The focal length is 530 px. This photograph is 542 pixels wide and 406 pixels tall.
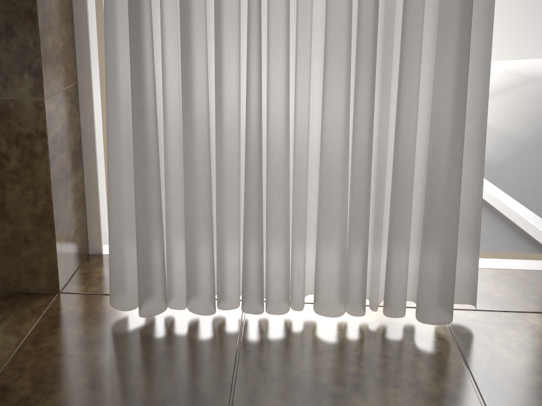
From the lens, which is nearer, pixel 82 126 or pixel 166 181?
pixel 166 181

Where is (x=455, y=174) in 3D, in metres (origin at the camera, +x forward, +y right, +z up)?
(0.80, 0.27, 0.04)

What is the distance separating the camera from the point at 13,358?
2.76 feet

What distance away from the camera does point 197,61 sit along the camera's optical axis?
2.44 ft

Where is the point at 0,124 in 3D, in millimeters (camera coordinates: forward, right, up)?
(865, -451, 129)

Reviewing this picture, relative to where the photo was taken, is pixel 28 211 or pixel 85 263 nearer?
pixel 28 211

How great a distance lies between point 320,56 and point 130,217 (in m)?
0.39

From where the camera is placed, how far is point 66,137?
37.2 inches

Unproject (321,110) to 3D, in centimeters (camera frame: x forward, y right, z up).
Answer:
(82, 8, 14)

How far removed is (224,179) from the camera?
83 cm

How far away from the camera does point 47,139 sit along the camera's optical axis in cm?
87

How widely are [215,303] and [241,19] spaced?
46 cm

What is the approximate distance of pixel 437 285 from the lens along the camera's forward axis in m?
0.86

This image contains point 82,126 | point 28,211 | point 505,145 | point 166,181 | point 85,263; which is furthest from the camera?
point 505,145

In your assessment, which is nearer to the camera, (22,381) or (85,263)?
(22,381)

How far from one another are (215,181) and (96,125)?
1.07 ft

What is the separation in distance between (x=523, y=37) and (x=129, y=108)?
0.90 metres

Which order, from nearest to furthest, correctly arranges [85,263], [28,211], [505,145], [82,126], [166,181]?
1. [166,181]
2. [28,211]
3. [82,126]
4. [85,263]
5. [505,145]

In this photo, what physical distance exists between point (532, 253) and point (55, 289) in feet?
3.19

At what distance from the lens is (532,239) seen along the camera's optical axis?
1260 millimetres

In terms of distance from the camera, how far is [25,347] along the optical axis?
863 millimetres

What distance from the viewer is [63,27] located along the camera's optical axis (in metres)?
0.88

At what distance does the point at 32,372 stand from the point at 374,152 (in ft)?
1.96
